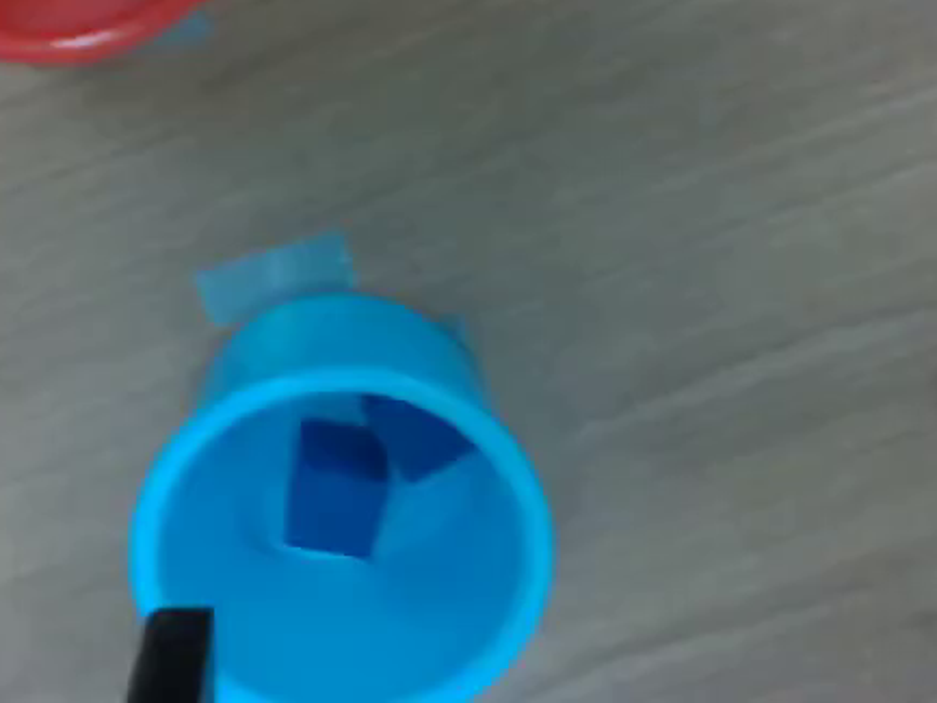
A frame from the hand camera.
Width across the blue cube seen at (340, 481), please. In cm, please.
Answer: 2.6
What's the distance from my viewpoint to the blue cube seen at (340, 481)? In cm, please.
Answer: 35.4
